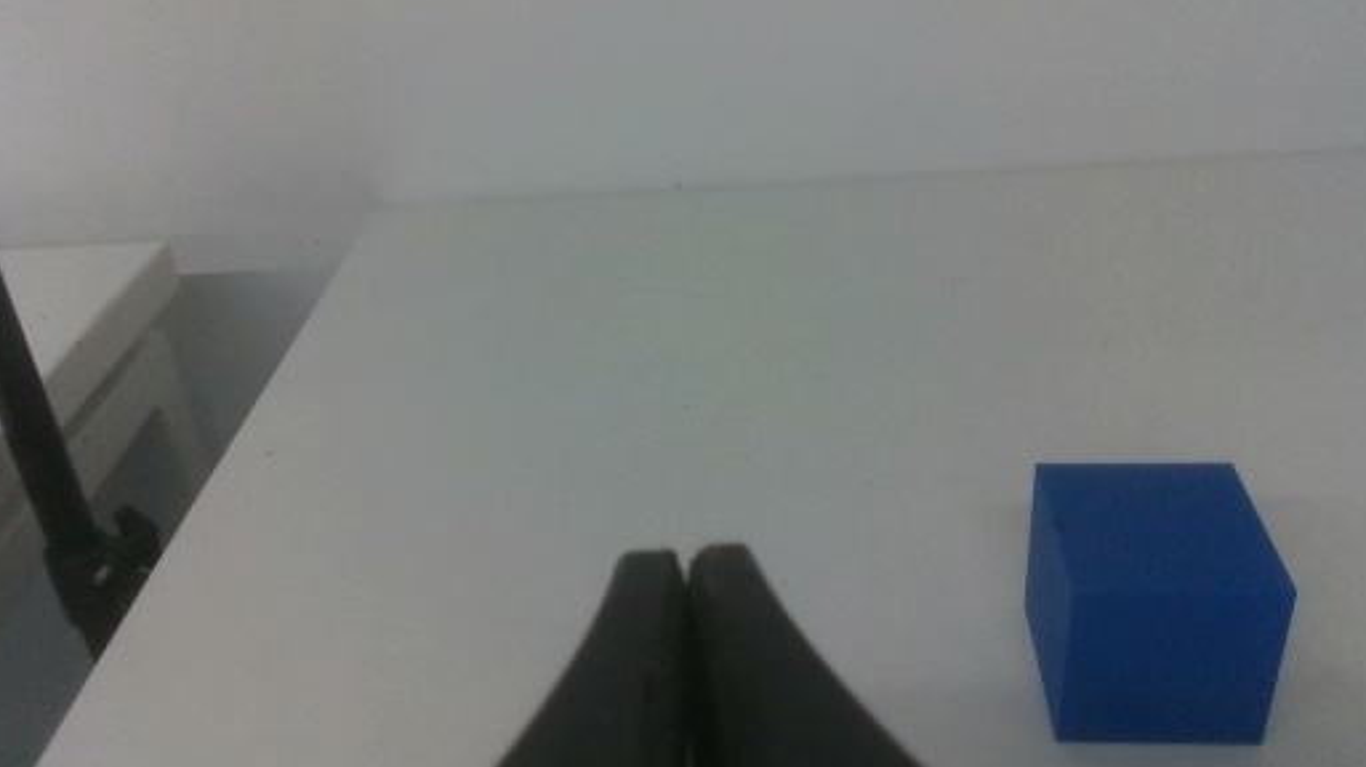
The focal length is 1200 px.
Q: The blue cube at <1159, 597> width?
A: 67 millimeters
